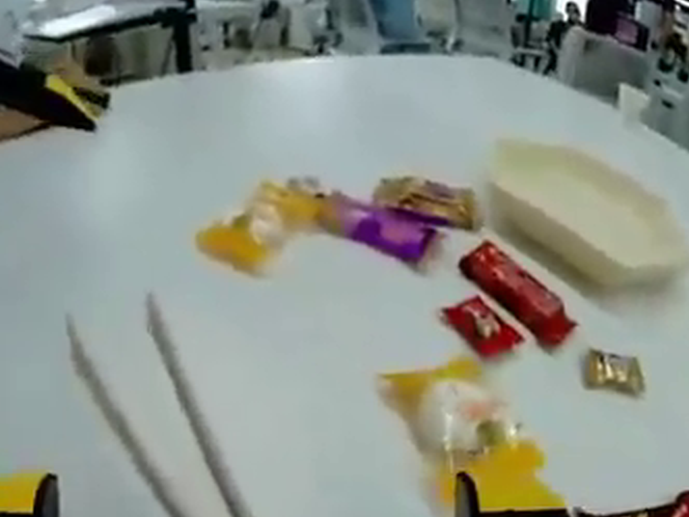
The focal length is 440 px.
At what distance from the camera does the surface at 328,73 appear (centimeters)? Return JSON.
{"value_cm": 68.2}

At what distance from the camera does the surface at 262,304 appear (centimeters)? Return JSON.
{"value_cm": 23.6}

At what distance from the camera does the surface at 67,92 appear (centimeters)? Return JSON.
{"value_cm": 22.8}

